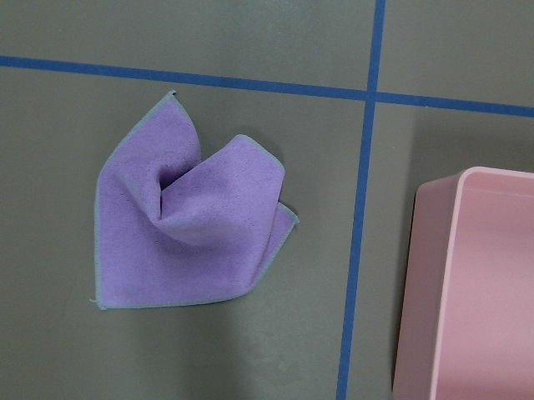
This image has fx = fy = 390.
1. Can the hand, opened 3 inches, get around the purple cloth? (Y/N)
N
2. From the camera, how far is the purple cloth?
13 inches
